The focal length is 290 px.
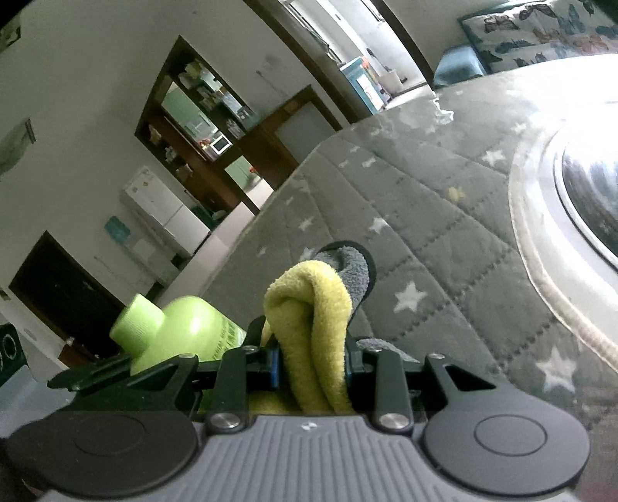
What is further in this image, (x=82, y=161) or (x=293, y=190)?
(x=82, y=161)

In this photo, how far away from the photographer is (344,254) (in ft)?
0.438

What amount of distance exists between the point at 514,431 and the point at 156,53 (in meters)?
3.625

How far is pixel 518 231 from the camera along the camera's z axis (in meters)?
0.145

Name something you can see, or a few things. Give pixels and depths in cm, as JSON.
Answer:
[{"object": "folded yellow-green cloth", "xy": [312, 332], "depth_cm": 9.6}, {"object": "grey towelling backing", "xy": [353, 267], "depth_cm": 12.9}]

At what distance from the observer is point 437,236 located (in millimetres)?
191

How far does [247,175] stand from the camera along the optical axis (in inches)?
146.92

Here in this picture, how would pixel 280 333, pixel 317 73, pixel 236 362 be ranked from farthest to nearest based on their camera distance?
pixel 317 73, pixel 280 333, pixel 236 362

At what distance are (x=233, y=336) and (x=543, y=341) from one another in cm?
15.7

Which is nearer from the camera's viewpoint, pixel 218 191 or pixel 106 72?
pixel 106 72

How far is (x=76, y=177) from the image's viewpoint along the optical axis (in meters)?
2.851

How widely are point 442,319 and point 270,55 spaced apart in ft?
8.001

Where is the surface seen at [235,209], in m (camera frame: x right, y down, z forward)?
(-0.967, -0.767, 3.676)

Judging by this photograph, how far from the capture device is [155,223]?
3.421m

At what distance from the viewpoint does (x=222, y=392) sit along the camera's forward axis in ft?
0.215

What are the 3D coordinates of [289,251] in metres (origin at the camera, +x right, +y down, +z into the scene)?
(-0.022, -0.019, 0.329)

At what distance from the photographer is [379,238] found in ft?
0.771

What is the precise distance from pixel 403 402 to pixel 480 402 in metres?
0.022
